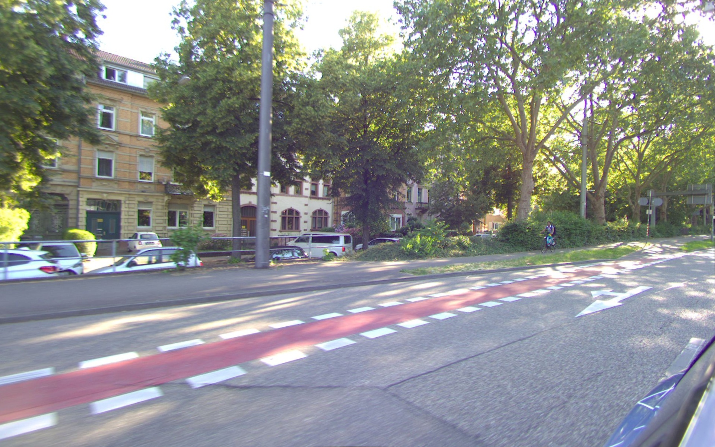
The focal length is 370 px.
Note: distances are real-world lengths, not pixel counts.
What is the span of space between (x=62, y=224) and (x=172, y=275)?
23.2 metres

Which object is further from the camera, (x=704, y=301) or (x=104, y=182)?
(x=104, y=182)

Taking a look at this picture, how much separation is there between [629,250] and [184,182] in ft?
82.2

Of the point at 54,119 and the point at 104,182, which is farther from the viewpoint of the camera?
the point at 104,182

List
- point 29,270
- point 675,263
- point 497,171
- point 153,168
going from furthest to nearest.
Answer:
1. point 497,171
2. point 153,168
3. point 675,263
4. point 29,270

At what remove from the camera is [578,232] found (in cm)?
2403

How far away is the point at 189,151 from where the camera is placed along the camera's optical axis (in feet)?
58.0

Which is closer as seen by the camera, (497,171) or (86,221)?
(86,221)

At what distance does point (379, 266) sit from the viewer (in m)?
11.7

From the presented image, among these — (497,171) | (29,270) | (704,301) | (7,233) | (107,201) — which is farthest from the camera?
(497,171)

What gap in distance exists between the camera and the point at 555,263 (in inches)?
545

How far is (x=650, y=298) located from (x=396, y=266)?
634 centimetres

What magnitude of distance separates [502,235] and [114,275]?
16.9 meters

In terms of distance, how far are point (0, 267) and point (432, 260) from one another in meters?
12.7

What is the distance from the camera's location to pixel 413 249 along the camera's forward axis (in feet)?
47.8

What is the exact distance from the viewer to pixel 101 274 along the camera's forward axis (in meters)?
9.05

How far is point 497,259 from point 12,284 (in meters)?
14.2

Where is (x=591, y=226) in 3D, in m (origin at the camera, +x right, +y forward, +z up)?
(16.20, 25.05, -0.47)

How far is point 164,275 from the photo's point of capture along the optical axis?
9.38 m

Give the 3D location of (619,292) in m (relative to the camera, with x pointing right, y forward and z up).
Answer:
(5.91, 8.21, -1.56)

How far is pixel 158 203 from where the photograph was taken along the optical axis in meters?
29.9

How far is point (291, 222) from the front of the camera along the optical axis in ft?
130

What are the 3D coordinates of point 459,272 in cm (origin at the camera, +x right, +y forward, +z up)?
(321, 1109, -153)
